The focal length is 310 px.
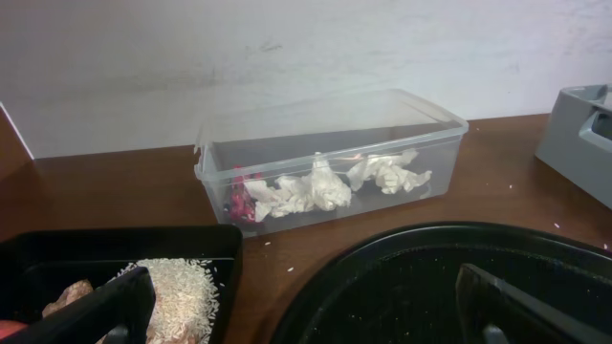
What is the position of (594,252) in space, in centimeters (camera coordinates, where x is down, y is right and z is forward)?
(7.3, 26.1, 27.9)

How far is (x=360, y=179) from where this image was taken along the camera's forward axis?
1.170 ft

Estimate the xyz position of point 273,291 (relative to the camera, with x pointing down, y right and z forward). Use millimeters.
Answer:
(114, -32, 298)

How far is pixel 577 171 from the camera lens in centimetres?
40.8

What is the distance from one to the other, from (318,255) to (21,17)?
2.079 ft

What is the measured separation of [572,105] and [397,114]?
23.2 centimetres

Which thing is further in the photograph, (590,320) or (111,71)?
(111,71)

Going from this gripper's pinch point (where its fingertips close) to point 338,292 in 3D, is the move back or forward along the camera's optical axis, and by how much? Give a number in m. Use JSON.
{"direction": "forward", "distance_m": 0.192}

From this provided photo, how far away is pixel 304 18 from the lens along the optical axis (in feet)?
1.740

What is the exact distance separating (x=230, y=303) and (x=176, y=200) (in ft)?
0.771

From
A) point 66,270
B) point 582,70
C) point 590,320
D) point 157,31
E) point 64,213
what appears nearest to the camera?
point 590,320

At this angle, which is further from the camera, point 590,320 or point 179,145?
point 179,145

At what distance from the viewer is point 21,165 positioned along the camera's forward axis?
615mm

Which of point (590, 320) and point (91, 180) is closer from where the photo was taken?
point (590, 320)

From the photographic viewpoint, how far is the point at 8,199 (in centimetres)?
50.4

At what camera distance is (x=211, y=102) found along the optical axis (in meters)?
0.599

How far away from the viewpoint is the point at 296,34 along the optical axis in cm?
54.2

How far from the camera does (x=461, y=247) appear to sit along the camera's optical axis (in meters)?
0.325

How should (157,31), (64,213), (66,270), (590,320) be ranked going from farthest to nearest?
1. (157,31)
2. (64,213)
3. (66,270)
4. (590,320)

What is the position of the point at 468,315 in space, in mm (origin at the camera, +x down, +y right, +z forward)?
(41, 46, 88)

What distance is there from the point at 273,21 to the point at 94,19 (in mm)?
306

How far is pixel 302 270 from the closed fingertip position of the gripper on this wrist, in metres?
0.232

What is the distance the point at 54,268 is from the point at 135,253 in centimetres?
9.7

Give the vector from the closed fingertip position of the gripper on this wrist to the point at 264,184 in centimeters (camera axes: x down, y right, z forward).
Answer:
(-2.1, -4.4, 22.9)

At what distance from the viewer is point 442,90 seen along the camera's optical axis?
59.6 cm

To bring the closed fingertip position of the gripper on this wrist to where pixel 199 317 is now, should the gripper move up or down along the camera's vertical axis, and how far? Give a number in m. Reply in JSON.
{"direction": "down", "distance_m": 0.094}

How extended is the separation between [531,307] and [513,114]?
26.91 inches
